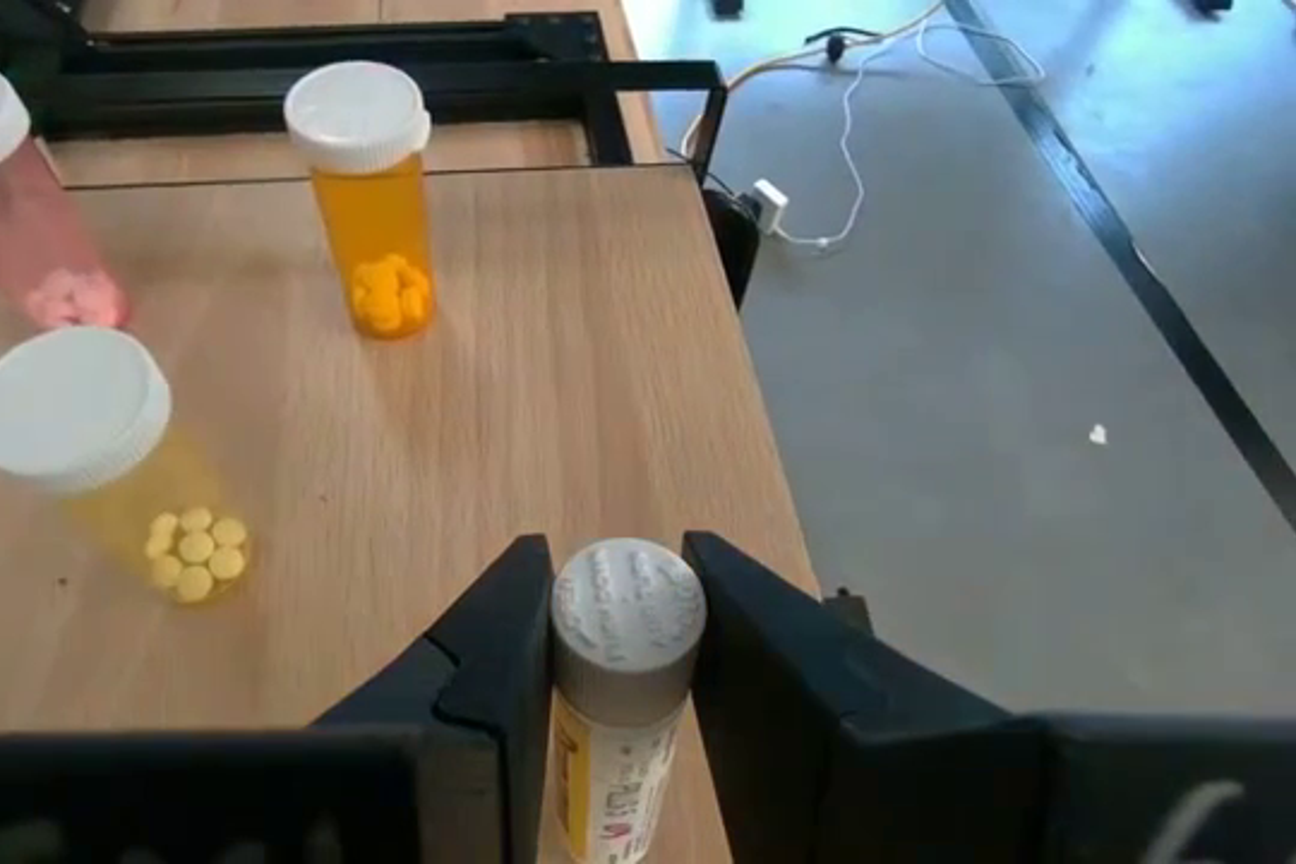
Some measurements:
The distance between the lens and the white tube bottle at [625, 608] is 0.086 m.
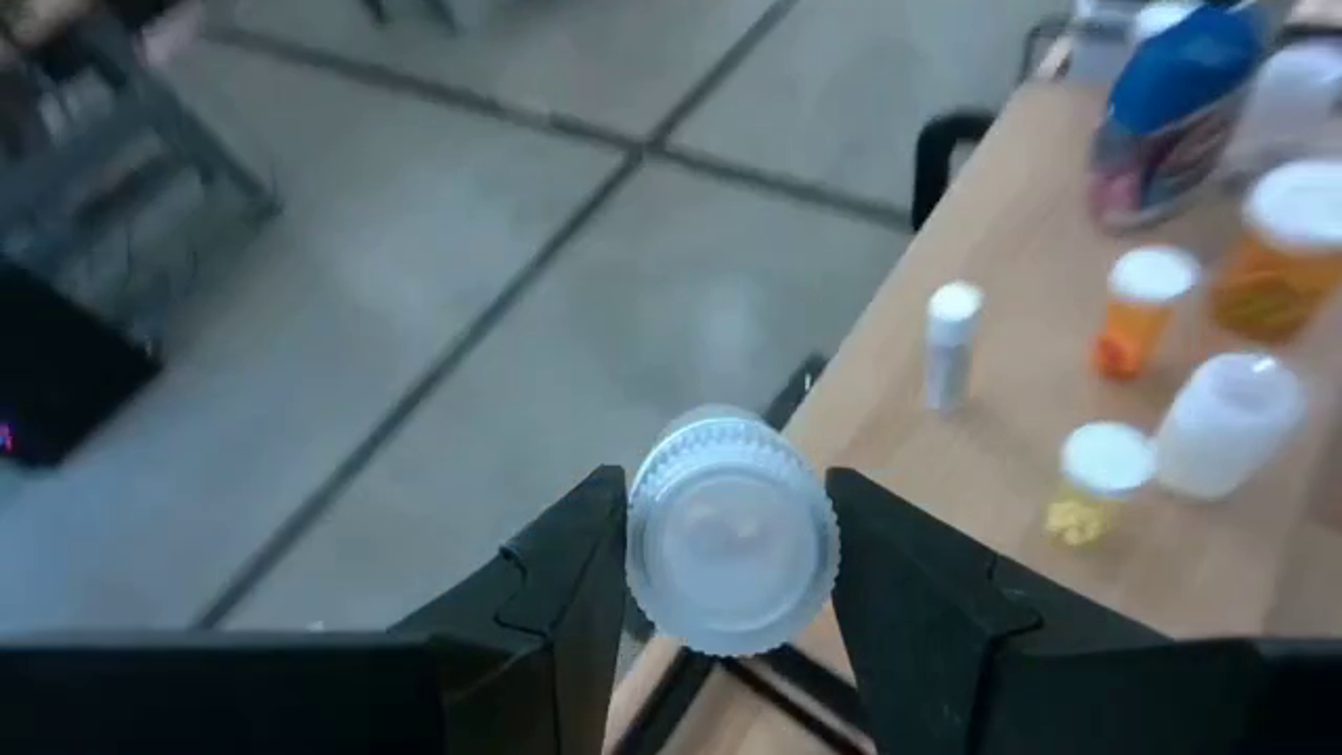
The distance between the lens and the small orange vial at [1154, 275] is 0.267 m.
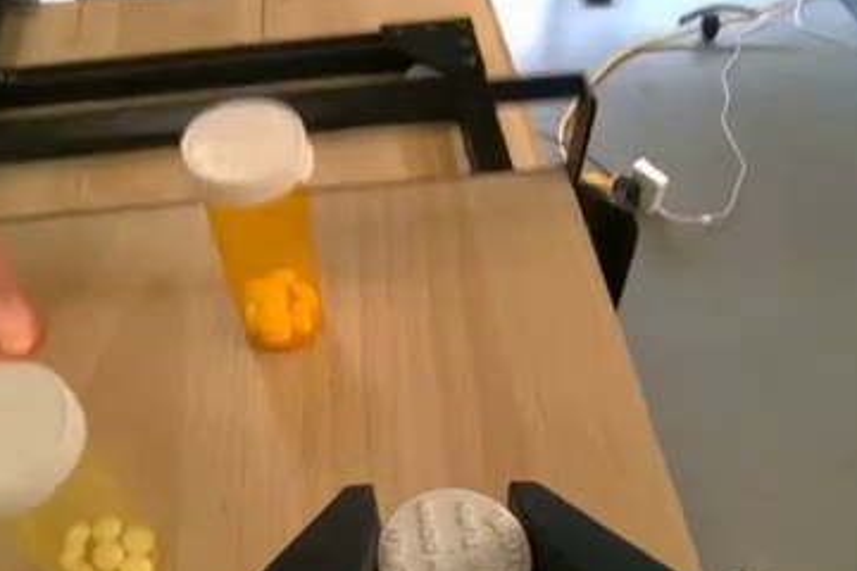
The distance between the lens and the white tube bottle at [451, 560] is 0.087 m.
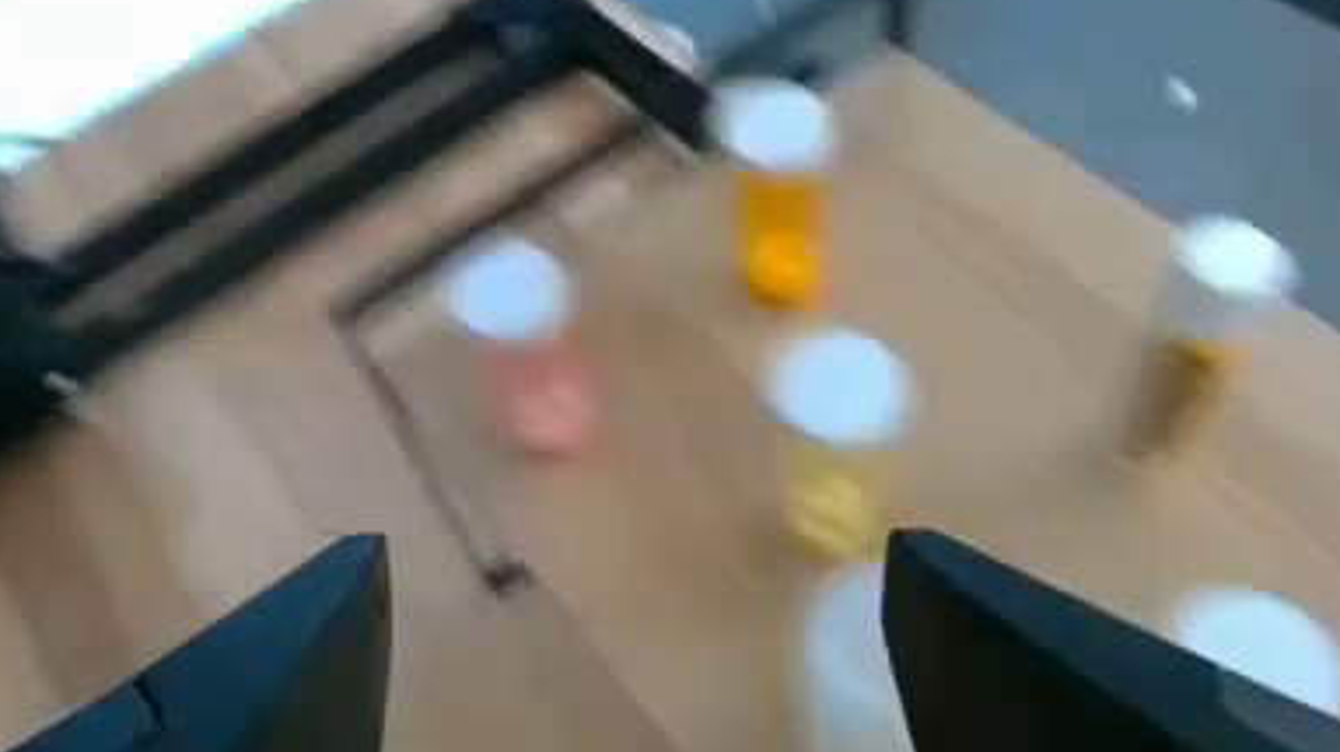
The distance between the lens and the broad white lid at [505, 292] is 0.258 m.
